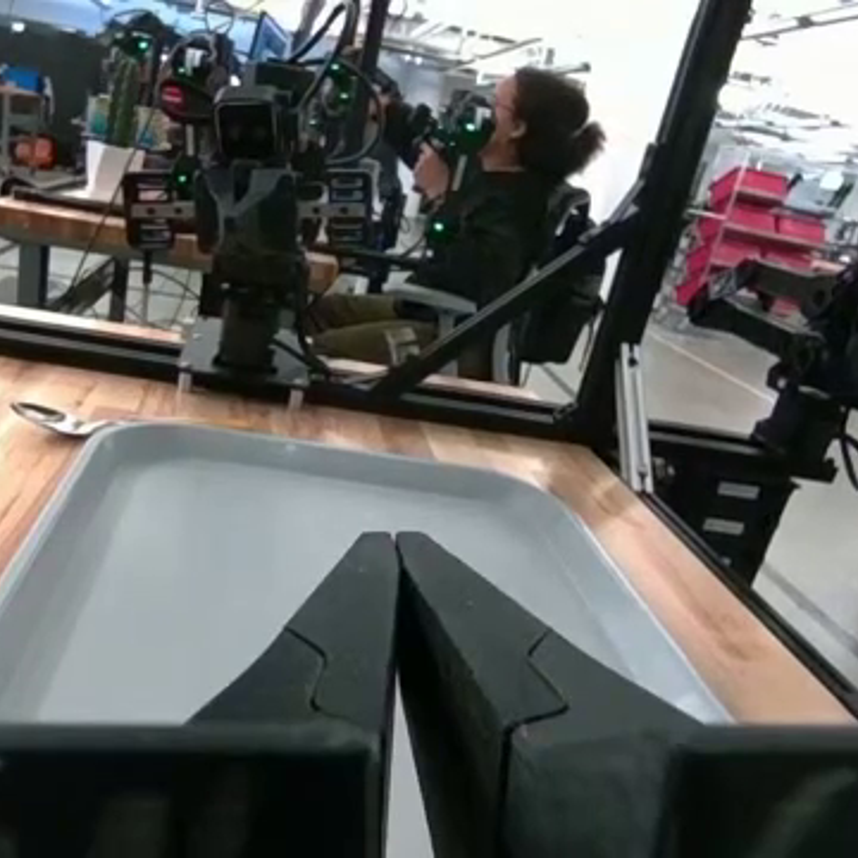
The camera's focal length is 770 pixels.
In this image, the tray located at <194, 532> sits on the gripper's left.
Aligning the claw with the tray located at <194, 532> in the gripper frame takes 0.097 m to the left and 0.169 m down.
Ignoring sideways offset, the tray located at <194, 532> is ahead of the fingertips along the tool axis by 0.342 m.
